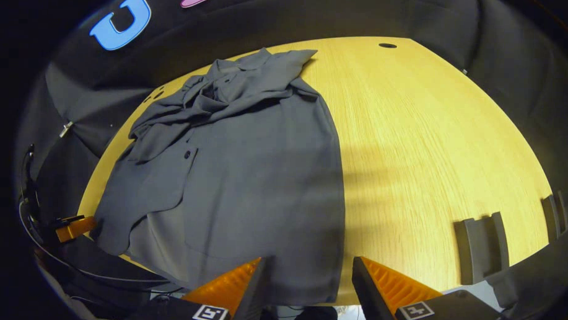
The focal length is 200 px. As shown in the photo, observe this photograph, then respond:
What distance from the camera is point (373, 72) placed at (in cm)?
34.4

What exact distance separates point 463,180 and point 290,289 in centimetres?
23.3

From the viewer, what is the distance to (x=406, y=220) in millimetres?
159

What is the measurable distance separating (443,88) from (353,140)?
249 mm

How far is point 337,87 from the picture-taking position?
33.2cm

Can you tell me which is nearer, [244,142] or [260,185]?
[260,185]

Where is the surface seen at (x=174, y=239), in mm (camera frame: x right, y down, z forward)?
(-150, 113, 215)

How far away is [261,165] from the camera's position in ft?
0.811

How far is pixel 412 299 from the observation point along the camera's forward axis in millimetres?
59

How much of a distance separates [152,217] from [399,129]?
0.391 meters

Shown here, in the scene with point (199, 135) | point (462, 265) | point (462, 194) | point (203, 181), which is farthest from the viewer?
point (199, 135)

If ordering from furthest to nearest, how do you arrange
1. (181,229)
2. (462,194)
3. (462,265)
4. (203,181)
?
(203,181) → (181,229) → (462,194) → (462,265)

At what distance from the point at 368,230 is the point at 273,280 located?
0.108m

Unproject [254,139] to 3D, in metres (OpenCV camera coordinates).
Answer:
(-0.043, -0.034, 0.283)

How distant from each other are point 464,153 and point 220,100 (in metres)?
0.426

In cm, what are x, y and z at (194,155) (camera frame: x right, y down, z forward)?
(-14.5, -1.0, 29.9)

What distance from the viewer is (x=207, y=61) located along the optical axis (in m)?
0.650

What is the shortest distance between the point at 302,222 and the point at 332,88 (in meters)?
0.273

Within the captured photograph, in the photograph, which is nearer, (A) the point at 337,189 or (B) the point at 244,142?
(A) the point at 337,189

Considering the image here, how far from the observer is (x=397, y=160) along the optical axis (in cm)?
20.4

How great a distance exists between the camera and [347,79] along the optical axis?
34.4 cm

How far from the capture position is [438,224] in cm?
14.3

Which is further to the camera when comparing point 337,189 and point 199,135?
point 199,135
